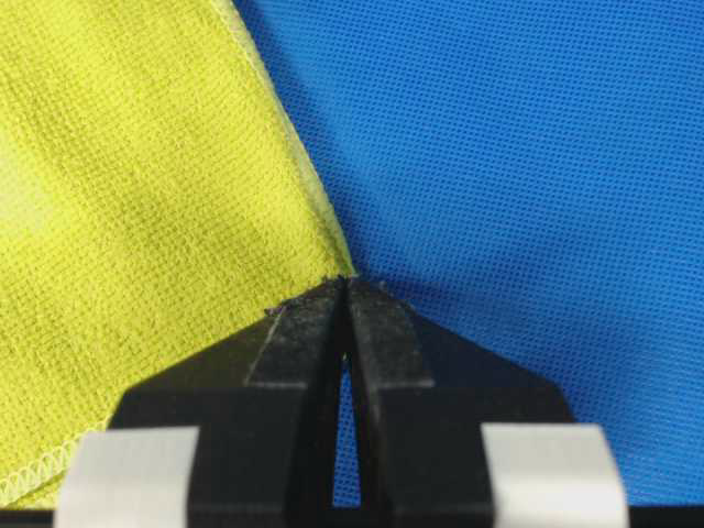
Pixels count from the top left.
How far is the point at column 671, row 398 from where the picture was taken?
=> about 16.2 centimetres
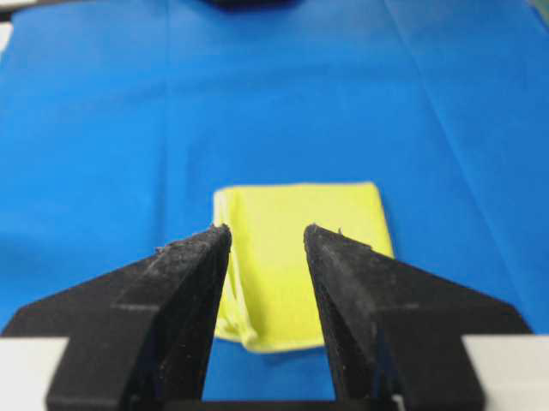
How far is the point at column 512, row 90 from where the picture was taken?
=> about 59.3 centimetres
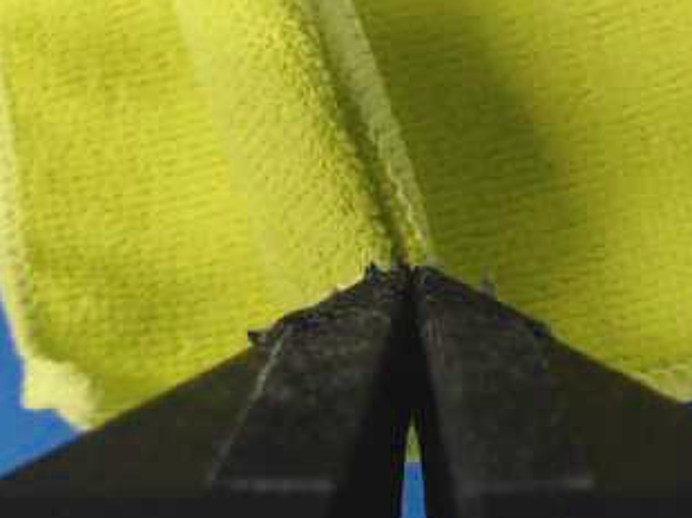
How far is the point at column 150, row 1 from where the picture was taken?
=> about 22.0 centimetres
